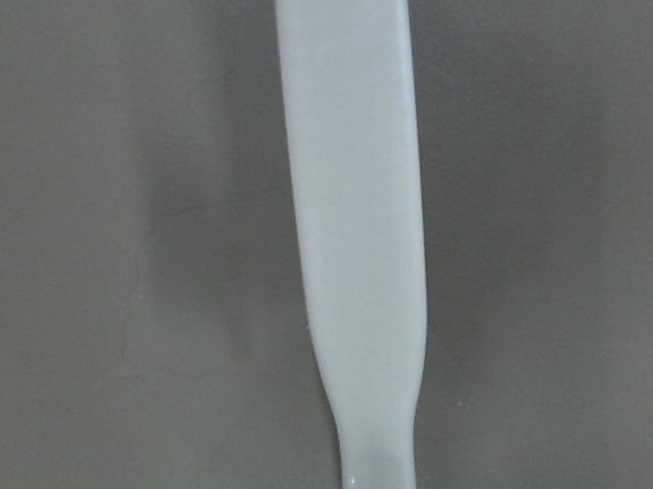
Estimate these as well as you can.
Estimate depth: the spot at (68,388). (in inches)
The spot at (68,388) sits about 9.5 inches away.
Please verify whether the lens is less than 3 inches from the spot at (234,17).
No
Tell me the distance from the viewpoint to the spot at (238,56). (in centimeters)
I'd say 21.7 centimeters.
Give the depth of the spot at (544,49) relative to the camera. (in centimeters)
It's about 20.8 centimeters away.
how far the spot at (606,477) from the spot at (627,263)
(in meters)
My estimate is 0.093 meters.
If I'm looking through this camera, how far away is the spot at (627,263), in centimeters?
Depth: 21.7 centimeters.
